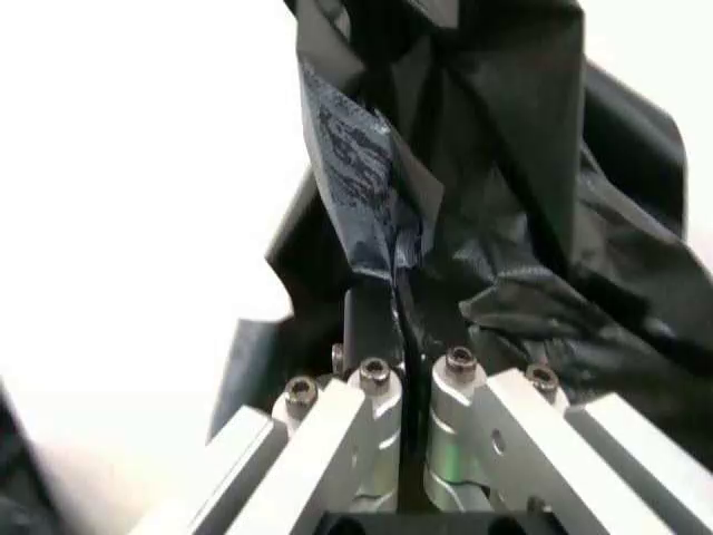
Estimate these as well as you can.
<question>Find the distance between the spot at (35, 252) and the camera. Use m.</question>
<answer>0.518 m</answer>
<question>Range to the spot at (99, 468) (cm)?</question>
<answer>60.8 cm</answer>
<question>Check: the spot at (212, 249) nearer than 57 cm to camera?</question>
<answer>yes</answer>
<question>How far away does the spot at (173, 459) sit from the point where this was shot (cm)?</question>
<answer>54.1 cm</answer>
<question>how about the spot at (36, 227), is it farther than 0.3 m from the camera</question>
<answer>yes</answer>
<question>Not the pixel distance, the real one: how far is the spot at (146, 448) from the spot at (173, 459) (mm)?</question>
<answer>51 mm</answer>
